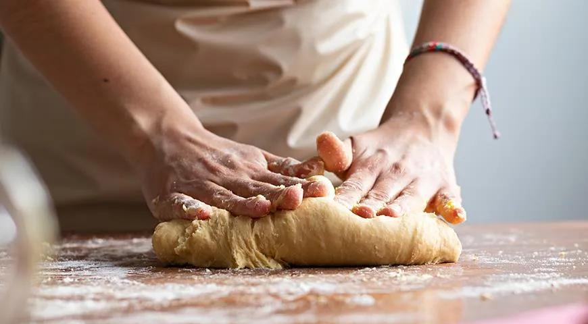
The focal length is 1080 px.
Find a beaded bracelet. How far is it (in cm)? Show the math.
Position in the image: (470, 69)
Edge pixels: (429, 42), (499, 136)
Size in pixels = sqrt((499 - 429)^2 + (136 - 42)^2) = 117 px
Actual size: about 10.0 cm
Depth = focal length * actual size / size in pixels = 1080 * 10.0 / 117 = 92.3 cm
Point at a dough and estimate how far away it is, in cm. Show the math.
Position in the image: (306, 238)
Edge pixels: (152, 241), (457, 238)
Size in pixels = sqrt((457 - 152)^2 + (241 - 238)^2) = 305 px
Actual size: about 20.9 cm
Depth = focal length * actual size / size in pixels = 1080 * 20.9 / 305 = 74.0 cm
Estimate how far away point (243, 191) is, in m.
0.764
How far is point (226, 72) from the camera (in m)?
0.983
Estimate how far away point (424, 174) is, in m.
0.821
